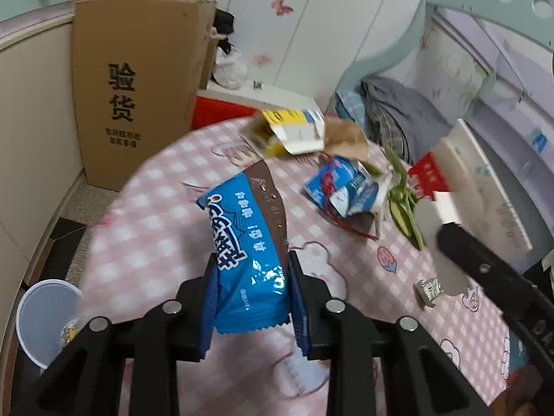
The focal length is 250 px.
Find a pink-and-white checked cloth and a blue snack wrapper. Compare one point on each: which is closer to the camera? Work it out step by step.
Pink-and-white checked cloth: at (152, 241), depth: about 16.6 cm
Blue snack wrapper: at (245, 209), depth: about 12.1 cm
Depths: 12.1 < 16.6
Answer: blue snack wrapper
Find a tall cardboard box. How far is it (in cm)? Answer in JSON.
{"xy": [138, 49], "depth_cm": 59.6}
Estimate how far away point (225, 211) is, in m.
0.122
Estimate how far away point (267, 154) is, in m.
0.271
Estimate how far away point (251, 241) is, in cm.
11.0
